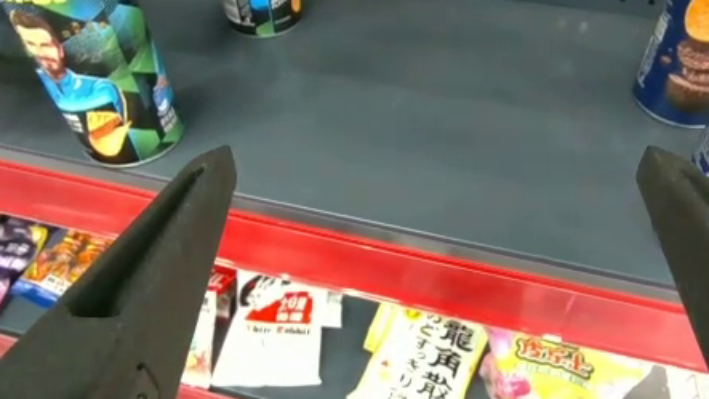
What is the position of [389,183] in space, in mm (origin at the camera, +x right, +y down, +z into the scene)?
(23, -10, 335)

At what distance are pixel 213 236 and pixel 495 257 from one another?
209 mm

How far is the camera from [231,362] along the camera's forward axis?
68.1cm

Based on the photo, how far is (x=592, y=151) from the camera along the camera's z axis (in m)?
0.344

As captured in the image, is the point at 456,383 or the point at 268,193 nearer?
the point at 268,193

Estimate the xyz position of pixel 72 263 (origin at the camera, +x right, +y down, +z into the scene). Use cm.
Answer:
(-39.1, 8.9, 77.2)

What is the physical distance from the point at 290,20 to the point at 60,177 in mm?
217

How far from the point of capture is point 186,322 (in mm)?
103

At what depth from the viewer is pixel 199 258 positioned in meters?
0.109

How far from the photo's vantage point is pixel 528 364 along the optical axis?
563mm

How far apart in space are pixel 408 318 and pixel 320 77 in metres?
0.379

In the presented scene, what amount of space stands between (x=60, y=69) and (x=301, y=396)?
1.604 ft

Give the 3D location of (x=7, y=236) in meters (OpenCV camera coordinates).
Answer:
(-0.520, 0.055, 0.836)

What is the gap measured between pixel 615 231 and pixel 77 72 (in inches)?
12.43

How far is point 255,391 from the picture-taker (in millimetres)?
669

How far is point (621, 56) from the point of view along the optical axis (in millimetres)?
413

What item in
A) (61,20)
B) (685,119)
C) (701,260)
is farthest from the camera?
(685,119)

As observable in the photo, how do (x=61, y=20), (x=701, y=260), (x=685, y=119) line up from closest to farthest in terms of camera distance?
(x=701, y=260) → (x=61, y=20) → (x=685, y=119)

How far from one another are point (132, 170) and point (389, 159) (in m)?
0.168

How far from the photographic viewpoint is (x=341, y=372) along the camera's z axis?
0.674 m

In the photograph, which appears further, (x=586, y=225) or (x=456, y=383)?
(x=456, y=383)

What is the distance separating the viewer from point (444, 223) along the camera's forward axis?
31.1cm
